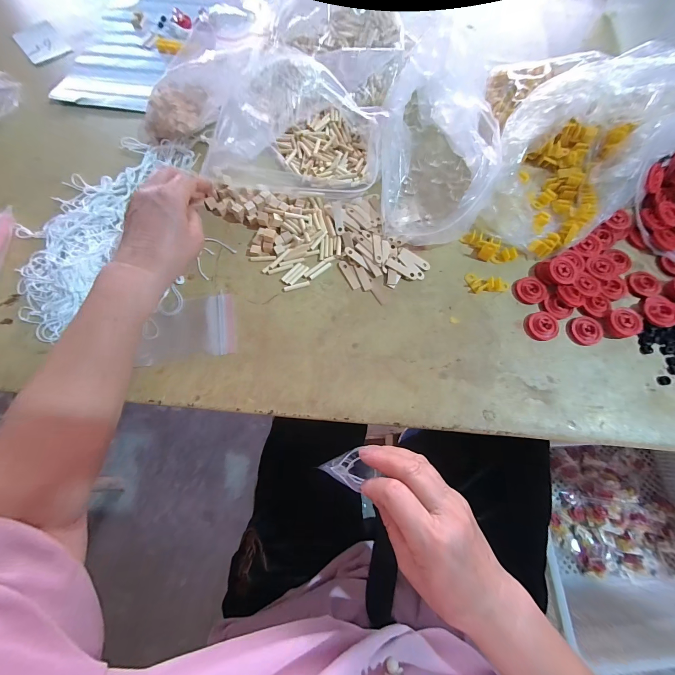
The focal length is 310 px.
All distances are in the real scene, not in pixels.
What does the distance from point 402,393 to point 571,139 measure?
0.401 meters

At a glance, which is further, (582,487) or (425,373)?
(582,487)

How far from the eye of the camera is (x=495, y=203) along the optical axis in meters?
0.350

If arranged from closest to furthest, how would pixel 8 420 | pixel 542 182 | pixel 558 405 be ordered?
pixel 8 420 → pixel 558 405 → pixel 542 182

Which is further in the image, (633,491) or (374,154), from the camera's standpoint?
(633,491)

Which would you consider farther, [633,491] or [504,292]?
[633,491]

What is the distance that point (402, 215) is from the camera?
378 millimetres

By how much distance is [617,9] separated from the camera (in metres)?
0.486

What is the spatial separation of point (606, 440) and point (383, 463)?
0.234m

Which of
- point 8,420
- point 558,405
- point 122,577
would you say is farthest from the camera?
point 122,577

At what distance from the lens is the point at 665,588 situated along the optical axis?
85.1cm

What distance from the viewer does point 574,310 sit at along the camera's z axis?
34.6cm

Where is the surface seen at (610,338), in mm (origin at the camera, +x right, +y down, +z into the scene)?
(297, 1, 336)

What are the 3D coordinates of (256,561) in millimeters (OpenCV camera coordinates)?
(-99, 272, 375)

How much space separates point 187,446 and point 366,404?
911mm

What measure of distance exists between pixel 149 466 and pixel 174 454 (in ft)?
0.270

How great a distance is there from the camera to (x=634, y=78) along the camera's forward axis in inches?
13.30

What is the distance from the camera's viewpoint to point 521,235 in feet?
1.161

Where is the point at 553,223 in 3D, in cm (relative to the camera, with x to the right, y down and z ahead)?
(26.8, -14.1, 38.4)

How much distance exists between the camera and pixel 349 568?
0.373m

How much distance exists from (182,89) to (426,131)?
337 millimetres

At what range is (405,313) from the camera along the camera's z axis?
346 mm

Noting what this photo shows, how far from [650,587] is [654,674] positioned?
32.9cm
